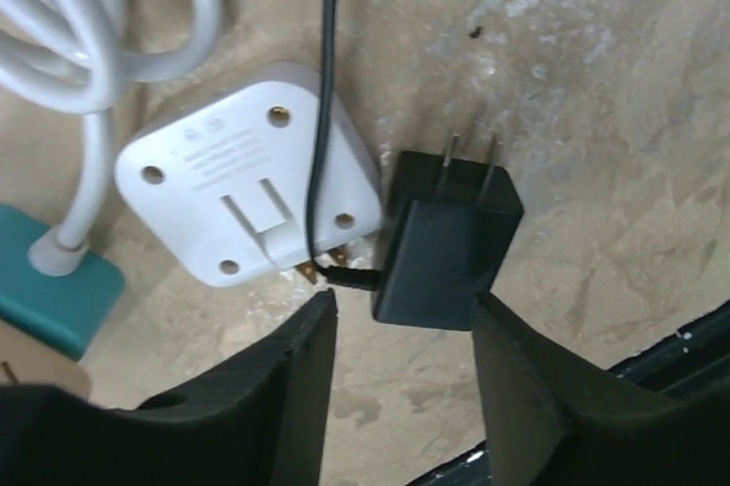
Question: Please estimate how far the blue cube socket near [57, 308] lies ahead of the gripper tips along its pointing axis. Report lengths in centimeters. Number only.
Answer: 0.6

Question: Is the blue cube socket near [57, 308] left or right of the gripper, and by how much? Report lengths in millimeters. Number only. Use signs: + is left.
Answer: +103

